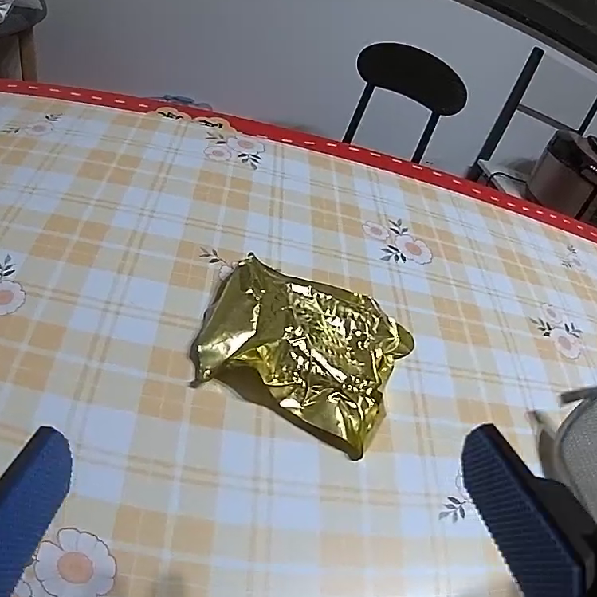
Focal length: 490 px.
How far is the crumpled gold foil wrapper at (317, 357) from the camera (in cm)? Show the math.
Actual size ≈ 12.5 cm
Endpoints: (208, 306), (385, 389)
Apparent size = √((385 - 208)² + (389 - 306)²) = 195 px
Depth = focal length · actual size / apparent size = 490 · 12.5 / 195 = 31.4 cm
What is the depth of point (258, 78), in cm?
122.2
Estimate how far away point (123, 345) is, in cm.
29.1
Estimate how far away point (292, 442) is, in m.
0.274
